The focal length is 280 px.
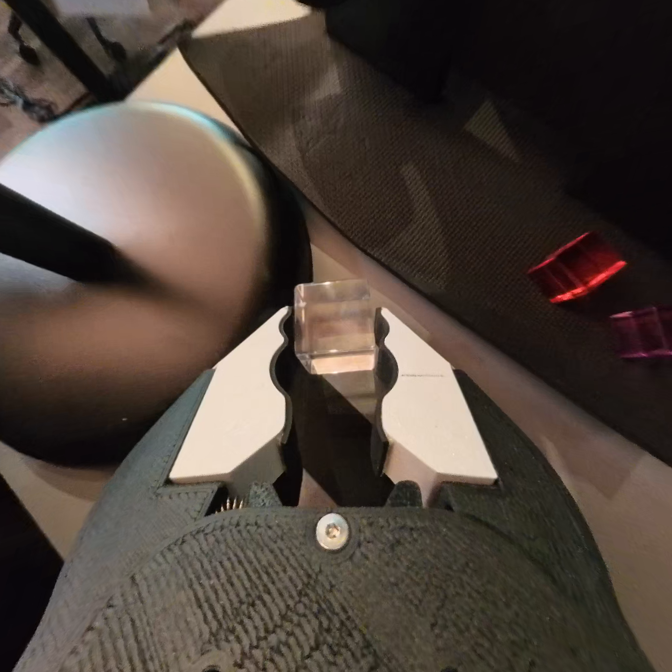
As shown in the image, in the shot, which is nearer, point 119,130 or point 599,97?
point 599,97

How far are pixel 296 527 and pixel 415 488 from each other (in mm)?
26

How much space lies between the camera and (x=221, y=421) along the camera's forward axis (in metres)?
0.076

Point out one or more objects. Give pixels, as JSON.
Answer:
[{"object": "clear cube", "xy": [333, 320]}]

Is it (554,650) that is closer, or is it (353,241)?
(554,650)

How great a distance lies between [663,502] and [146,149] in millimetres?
359

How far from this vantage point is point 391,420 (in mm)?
76

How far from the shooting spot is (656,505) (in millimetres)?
150

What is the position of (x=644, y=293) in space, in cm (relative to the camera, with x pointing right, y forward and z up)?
(17.6, 16.1, 2.4)

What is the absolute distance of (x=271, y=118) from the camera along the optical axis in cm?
18.2

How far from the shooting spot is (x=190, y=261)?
162 mm

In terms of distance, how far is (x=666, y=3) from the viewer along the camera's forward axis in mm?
101

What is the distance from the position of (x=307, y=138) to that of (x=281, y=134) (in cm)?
1.7

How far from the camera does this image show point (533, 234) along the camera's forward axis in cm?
17.1

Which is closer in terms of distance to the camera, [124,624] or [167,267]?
[124,624]

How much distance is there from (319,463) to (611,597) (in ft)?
0.460

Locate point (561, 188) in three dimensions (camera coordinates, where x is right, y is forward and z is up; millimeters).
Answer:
(140, 176, 92)

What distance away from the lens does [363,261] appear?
0.613ft
